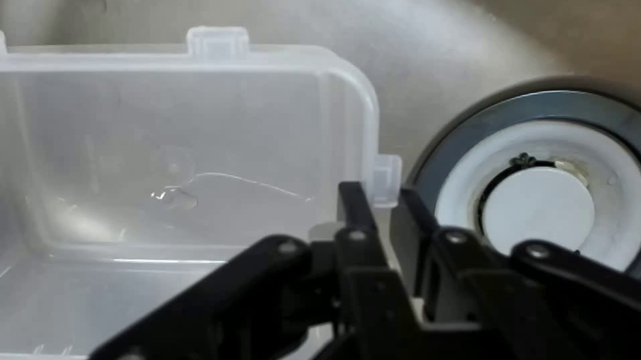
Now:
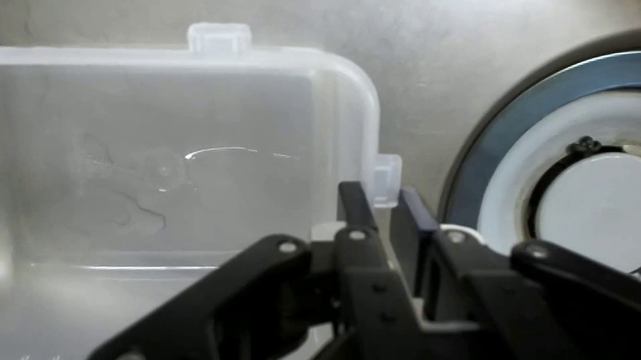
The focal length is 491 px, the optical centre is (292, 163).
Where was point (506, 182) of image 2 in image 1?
[459, 185]
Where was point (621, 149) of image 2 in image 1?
[553, 164]
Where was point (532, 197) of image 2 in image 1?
[481, 199]
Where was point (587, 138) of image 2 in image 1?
[524, 154]
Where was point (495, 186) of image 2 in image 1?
[449, 188]
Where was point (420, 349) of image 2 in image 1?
on the gripper
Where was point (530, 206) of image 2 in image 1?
[479, 205]
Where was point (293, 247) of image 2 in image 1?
on the gripper
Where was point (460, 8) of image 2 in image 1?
[418, 57]
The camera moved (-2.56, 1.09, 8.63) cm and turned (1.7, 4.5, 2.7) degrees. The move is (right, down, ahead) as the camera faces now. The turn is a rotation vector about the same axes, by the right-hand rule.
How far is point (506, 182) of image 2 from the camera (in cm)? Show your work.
Same point in image 1: (459, 185)
Lens distortion: small
Corrected for the turn = (459, 185) rotated by (-1.7, -4.5, -2.7) degrees = (418, 192)
Disparity in x = 418 − 506 = -88 px
Pixels from centre = 418 − 292 = 126 px
Depth = (focal length × move right − pixels from centre × move ahead) / disparity = (491 × (-2.56) − 126 × 8.63) / (-88) = (-1256.96 − 1087.38) / (-88) = -2344.34 / (-88) = 26.6 cm
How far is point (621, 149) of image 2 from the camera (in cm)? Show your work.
Same point in image 1: (553, 164)
Lens distortion: small
Corrected for the turn = (553, 164) rotated by (-1.7, -4.5, -2.7) degrees = (506, 167)
Disparity in x = 506 − 621 = -115 px
Pixels from centre = 506 − 292 = 214 px
Depth = (focal length × move right − pixels from centre × move ahead) / disparity = (491 × (-2.56) − 214 × 8.63) / (-115) = (-1256.96 − 1846.82) / (-115) = -3103.78 / (-115) = 27.0 cm
